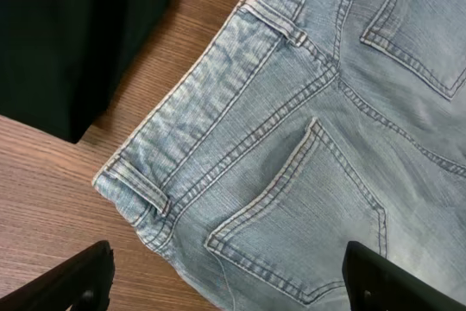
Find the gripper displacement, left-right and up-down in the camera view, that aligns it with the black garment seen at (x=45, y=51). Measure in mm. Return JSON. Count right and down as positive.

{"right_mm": -100, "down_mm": -57}

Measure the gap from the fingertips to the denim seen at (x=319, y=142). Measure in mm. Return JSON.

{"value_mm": 161}

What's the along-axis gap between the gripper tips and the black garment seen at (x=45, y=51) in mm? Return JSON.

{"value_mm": 89}

